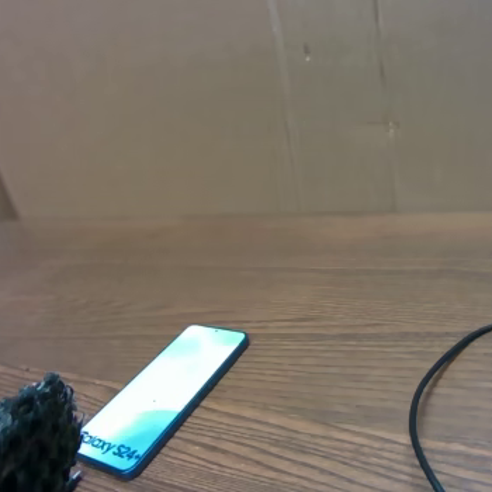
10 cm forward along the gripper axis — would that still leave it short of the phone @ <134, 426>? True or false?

true

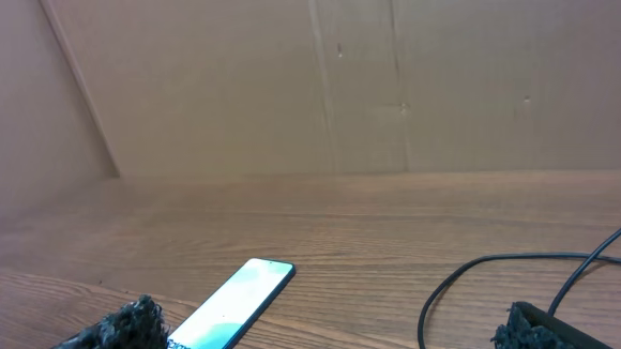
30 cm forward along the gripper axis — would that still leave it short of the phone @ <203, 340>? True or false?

false

